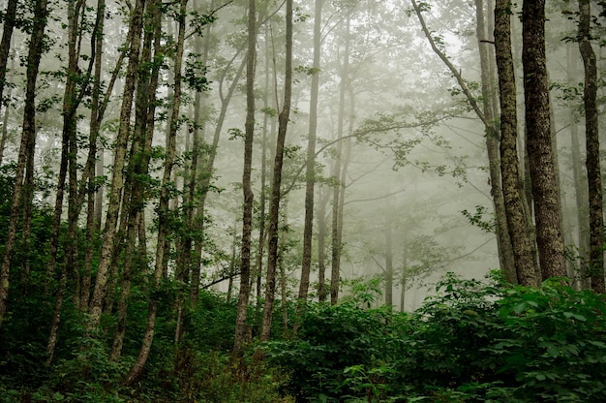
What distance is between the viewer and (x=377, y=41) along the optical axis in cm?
2552

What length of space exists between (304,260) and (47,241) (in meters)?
7.71

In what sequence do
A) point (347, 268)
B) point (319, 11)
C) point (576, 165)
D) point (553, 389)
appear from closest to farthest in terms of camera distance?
1. point (553, 389)
2. point (319, 11)
3. point (576, 165)
4. point (347, 268)

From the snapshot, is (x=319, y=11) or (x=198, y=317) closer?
(x=198, y=317)

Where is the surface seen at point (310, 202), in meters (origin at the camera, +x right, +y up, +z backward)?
(0.26, -0.05, -15.81)

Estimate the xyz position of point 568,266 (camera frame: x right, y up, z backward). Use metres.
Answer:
(14.97, -3.68, -25.02)

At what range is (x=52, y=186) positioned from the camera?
1197 cm

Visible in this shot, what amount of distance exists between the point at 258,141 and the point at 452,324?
16094mm

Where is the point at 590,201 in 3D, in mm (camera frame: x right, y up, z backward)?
(7334, 12, -11344)

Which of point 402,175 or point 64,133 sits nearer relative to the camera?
point 64,133

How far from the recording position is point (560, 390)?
3.87 metres

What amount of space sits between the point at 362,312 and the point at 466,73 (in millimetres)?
30418

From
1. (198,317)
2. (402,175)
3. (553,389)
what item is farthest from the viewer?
(402,175)

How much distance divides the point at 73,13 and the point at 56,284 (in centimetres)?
693

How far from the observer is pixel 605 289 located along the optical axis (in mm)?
10633

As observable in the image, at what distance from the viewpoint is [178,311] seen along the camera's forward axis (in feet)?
40.1

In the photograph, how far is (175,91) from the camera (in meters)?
10.4

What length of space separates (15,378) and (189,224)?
601 centimetres

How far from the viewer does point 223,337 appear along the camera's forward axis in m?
14.2

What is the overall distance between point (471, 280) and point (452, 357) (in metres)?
1.21

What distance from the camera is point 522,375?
4.21 metres

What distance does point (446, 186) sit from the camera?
37.3m

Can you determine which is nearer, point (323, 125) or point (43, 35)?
point (43, 35)
